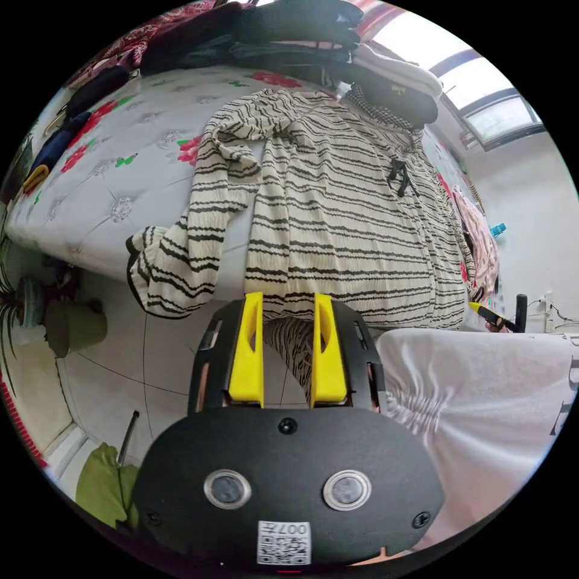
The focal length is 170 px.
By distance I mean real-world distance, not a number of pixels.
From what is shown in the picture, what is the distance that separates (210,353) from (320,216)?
168mm

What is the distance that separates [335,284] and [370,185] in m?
0.17

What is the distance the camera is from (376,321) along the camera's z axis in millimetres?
208

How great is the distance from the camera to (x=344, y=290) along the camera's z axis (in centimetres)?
18.2

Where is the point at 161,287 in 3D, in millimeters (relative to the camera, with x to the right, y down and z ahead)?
(-130, -6, 142)

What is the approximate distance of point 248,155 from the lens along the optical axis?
0.503 feet

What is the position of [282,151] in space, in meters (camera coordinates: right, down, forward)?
(-0.011, -0.182, 0.171)

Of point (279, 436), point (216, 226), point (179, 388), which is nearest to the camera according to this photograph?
point (279, 436)

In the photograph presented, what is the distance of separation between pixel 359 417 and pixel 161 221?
0.714ft

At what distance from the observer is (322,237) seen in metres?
0.18

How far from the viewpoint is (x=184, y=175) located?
13.6cm

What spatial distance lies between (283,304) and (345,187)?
0.17 metres

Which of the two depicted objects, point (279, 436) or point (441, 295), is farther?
point (441, 295)

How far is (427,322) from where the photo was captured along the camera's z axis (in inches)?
9.32

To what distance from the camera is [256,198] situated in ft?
0.51

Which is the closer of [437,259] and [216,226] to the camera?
[216,226]

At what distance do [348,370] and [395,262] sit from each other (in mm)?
197

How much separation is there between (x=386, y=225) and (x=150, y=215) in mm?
295

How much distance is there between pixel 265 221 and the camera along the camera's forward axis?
16.1 cm

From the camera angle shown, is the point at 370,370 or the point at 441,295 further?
the point at 441,295

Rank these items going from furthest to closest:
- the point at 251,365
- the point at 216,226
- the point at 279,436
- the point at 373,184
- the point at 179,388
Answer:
the point at 179,388 > the point at 373,184 > the point at 216,226 > the point at 251,365 > the point at 279,436

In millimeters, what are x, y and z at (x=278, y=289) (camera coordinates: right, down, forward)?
(-13, -5, 172)

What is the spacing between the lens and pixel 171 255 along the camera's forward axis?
136mm
